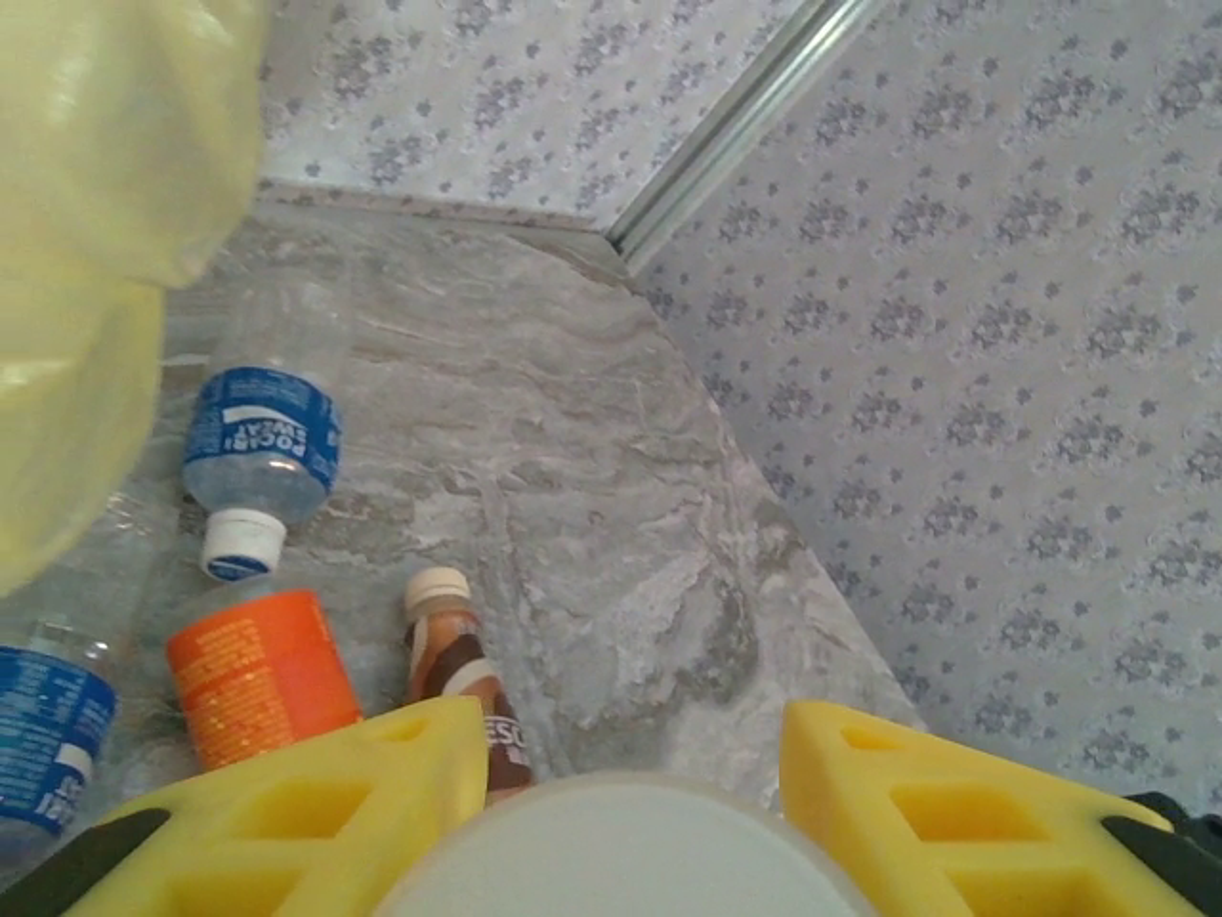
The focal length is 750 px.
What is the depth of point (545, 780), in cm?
38.7
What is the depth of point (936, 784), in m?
0.069
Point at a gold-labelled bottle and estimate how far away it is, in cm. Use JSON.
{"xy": [447, 660], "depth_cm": 34.5}
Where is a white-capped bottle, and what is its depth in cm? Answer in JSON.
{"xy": [260, 463], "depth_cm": 32.2}
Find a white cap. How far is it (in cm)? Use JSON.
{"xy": [243, 539], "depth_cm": 31.1}
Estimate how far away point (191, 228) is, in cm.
14.9
